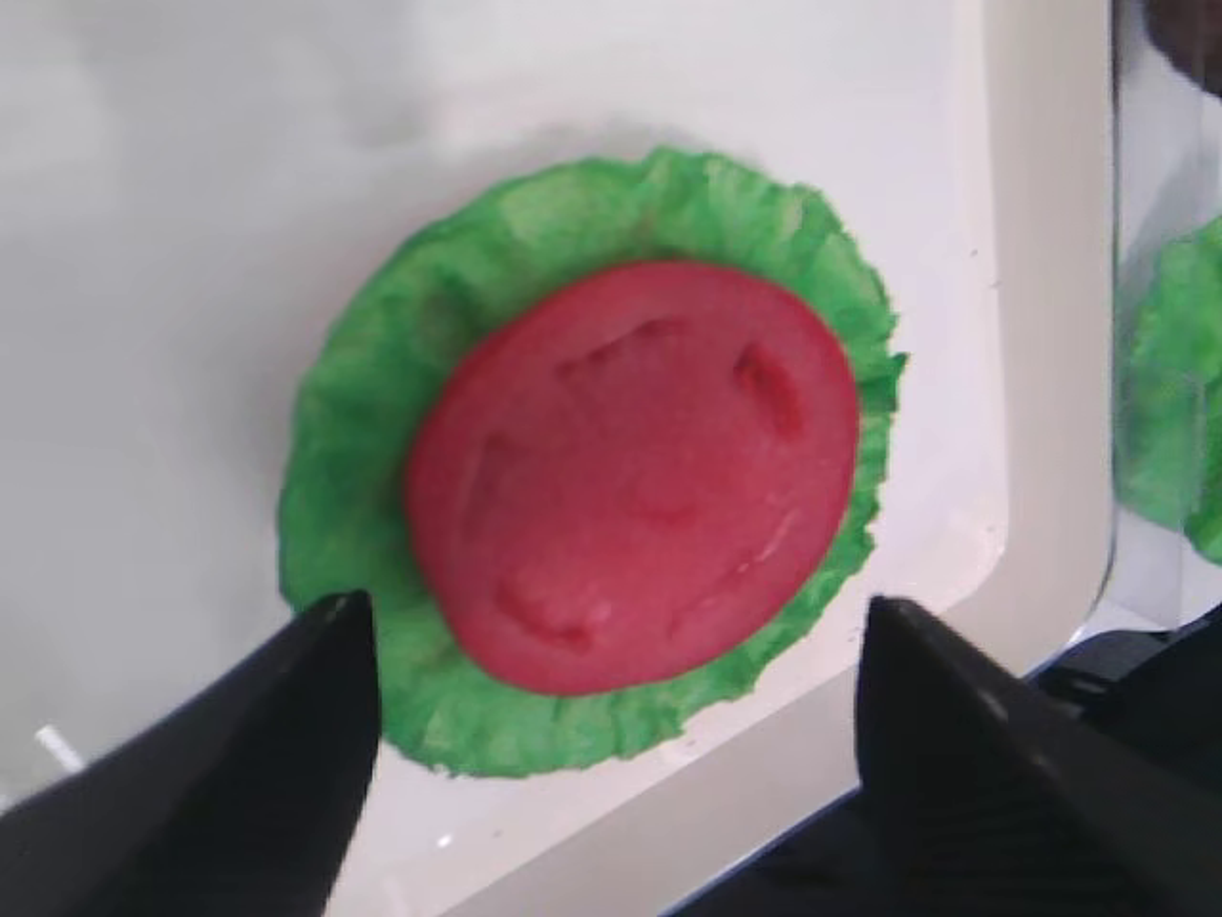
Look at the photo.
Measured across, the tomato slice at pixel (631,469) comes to 8.0cm.
